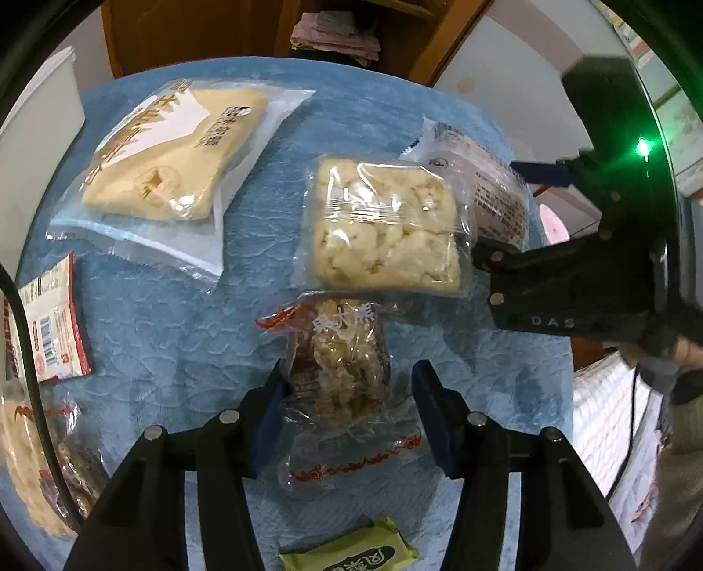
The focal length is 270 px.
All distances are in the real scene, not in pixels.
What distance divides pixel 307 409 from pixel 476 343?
0.355ft

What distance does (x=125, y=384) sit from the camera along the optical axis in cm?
9.0

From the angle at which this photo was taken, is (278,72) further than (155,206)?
Yes

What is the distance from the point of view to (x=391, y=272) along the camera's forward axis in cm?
10.2

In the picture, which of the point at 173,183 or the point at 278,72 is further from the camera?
the point at 278,72

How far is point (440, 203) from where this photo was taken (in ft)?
0.349

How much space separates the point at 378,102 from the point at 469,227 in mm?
154

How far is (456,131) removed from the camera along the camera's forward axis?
0.146 metres

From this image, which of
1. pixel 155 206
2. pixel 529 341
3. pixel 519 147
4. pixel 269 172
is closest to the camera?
pixel 155 206

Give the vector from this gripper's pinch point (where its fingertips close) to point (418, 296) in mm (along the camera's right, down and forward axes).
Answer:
(38, -36, 15)

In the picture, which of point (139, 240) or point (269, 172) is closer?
point (139, 240)

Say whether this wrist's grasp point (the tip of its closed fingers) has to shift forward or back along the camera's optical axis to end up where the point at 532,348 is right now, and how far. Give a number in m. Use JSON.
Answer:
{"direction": "forward", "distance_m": 0.034}

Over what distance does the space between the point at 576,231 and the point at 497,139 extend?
5.468 feet

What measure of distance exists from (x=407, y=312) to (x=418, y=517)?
120 millimetres

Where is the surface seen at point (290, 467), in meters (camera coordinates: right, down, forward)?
(-0.027, 0.077, 0.104)

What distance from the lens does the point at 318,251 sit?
102mm

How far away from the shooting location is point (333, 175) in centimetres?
10.6

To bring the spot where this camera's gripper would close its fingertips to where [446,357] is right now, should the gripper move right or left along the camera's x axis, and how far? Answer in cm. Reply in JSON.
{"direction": "right", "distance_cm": 5.4}

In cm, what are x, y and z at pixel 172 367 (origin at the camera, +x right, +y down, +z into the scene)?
(-8.0, 3.1, 10.0)

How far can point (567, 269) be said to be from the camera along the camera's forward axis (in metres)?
0.087

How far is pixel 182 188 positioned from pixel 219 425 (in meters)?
0.096

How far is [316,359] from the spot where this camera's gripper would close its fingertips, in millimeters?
39

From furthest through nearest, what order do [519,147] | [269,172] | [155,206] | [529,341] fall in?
[519,147] → [529,341] → [269,172] → [155,206]

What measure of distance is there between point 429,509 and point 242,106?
25.2cm

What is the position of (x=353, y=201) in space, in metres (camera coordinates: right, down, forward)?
(0.002, -0.039, 0.104)

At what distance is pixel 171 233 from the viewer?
3.98 inches

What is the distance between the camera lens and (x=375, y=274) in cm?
10.3
